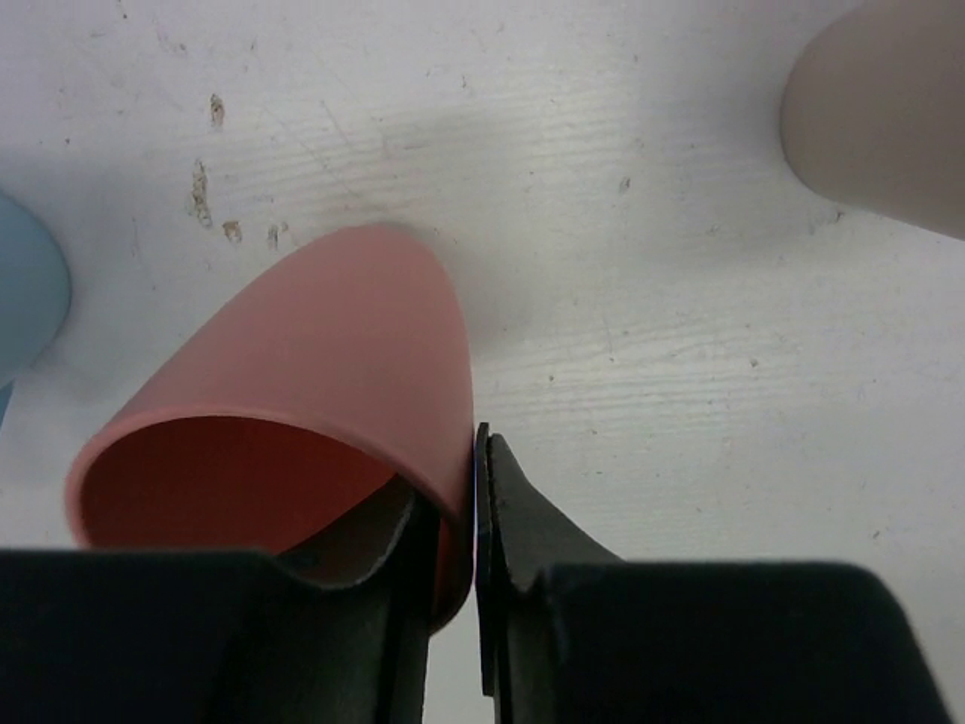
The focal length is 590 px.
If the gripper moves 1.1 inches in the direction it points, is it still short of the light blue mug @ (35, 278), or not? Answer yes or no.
Yes

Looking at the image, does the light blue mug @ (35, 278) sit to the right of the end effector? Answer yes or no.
No

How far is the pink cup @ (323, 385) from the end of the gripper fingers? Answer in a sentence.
The distance separating the pink cup @ (323, 385) from the fingertips is 54 millimetres.

